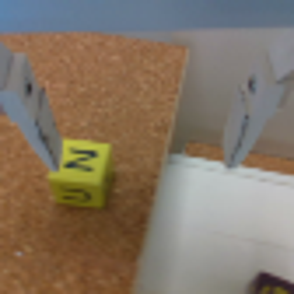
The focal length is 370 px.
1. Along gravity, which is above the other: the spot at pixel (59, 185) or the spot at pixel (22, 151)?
It's the spot at pixel (59, 185).
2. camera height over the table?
It's 0.247 m up.
